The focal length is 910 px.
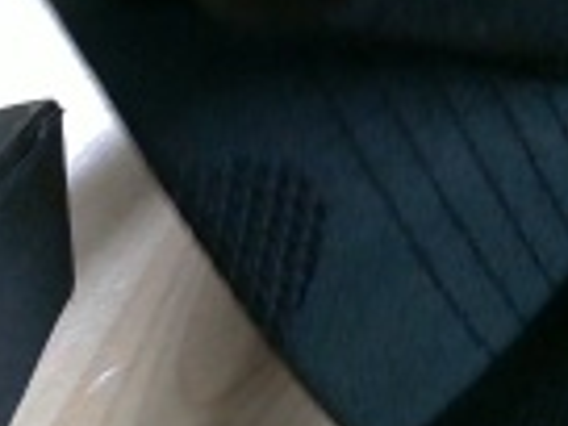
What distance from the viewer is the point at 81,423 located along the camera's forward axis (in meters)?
0.155

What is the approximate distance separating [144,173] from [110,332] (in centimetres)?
3.3

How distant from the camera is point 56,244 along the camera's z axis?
100 mm

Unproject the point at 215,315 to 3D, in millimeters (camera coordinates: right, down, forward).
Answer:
(-13, 18, 172)

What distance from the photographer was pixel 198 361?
0.166 metres

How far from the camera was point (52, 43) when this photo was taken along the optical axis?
188mm

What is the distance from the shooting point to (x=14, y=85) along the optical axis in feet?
0.593

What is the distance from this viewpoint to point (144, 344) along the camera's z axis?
165 mm

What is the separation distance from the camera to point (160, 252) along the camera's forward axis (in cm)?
17.4

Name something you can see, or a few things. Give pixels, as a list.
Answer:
- curved brim [494,231]

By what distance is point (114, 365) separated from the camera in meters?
0.162

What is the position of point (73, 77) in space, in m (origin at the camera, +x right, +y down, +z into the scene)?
(-0.044, -0.028, 0.186)
